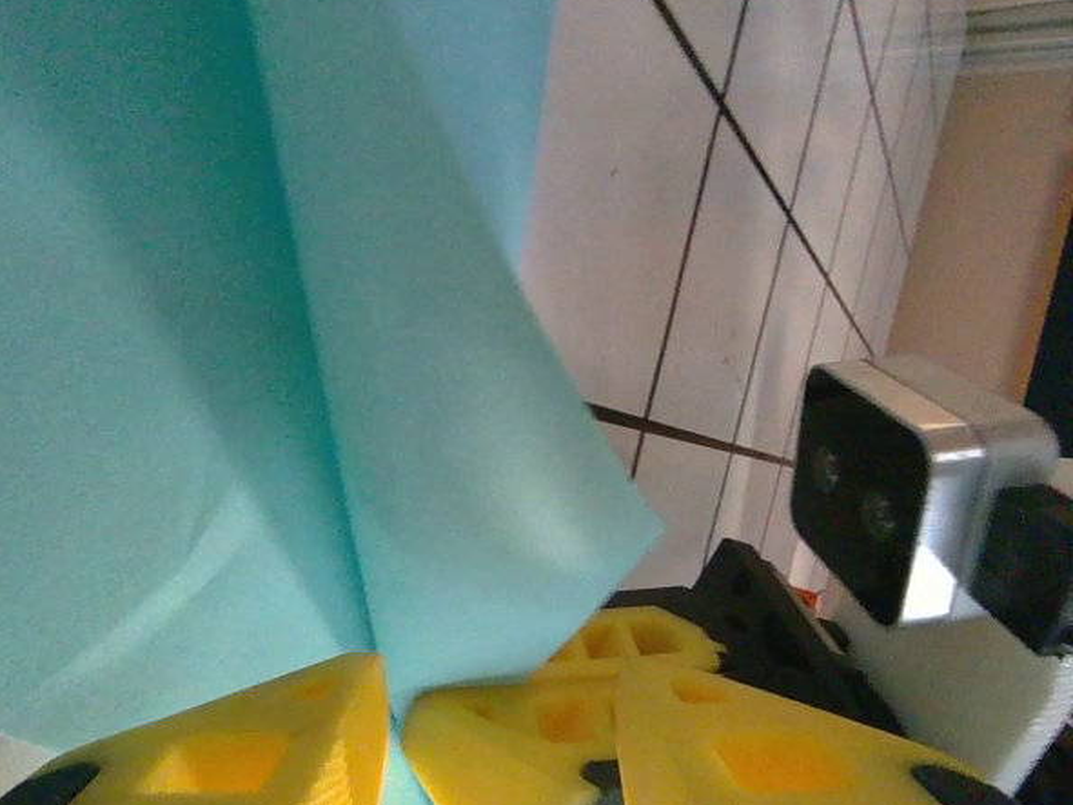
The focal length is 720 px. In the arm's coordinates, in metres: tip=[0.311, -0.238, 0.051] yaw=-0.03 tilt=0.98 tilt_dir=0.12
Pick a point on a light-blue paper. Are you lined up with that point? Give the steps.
Light-blue paper: at (264, 427)
Spot straight below the gripper: (288, 591)
Error right in the picture ~ -0.001 m
Error up in the picture ~ 0.029 m
Picture right, in the arm's axes = (cos(yaw), sin(yaw)) = (cos(-0.03), sin(-0.03)) = (1.000, -0.030)
Picture up, in the arm's axes = (-sin(yaw), cos(yaw)) = (0.030, 1.000)
Move = error right * picture right + error up * picture up = -0.001 * (1.000, -0.030) + 0.029 * (0.030, 1.000) = (0.000, 0.029) m
Goal = tip + move = (0.311, -0.238) + (0.000, 0.029) = (0.311, -0.209) m
Distance to move = sqrt(0.000**2 + 0.029**2) = 0.029 m
Lined up (within 0.02 m)? 0.029 >= 0.02, so no
